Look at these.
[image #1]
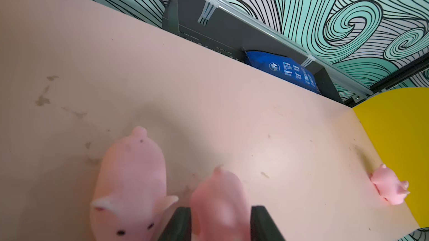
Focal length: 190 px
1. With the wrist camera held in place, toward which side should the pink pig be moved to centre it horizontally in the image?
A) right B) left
A
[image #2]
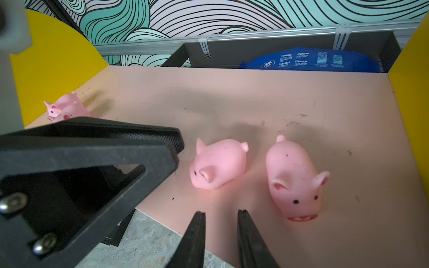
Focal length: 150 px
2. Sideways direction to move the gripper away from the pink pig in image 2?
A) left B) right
A
